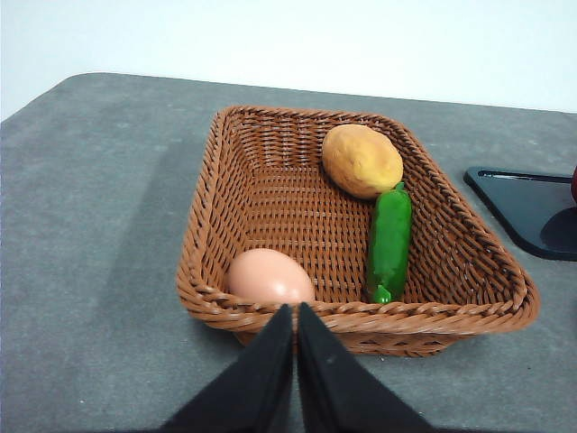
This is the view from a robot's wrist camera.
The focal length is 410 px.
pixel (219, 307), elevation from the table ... 58 mm
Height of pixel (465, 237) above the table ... 57 mm
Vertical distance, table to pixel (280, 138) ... 37 mm
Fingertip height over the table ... 116 mm
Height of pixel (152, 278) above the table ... 0 mm
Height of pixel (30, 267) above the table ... 0 mm
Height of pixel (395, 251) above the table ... 35 mm
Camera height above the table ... 209 mm
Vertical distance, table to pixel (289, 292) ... 44 mm
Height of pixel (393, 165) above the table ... 56 mm
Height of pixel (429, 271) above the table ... 24 mm
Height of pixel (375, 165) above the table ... 55 mm
